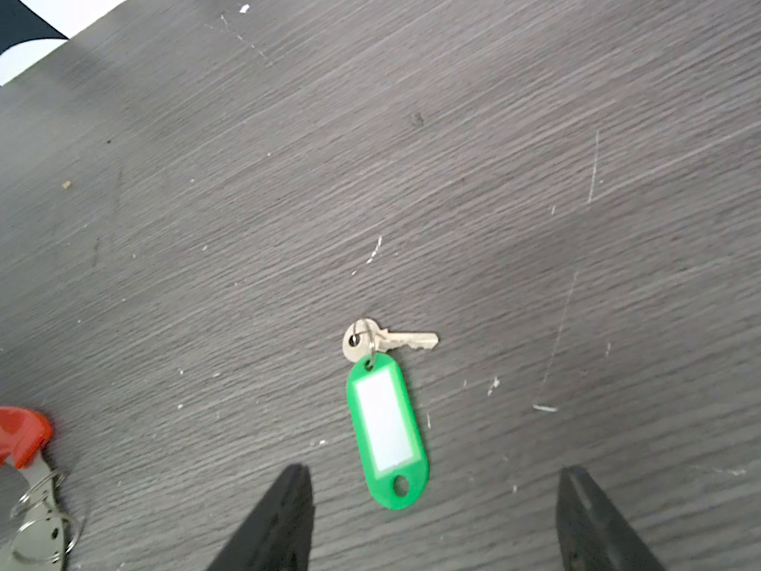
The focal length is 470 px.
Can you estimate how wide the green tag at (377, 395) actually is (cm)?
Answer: 2.2 cm.
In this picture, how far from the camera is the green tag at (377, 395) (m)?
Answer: 0.166 m.
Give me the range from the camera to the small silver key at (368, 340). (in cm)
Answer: 17.9 cm.
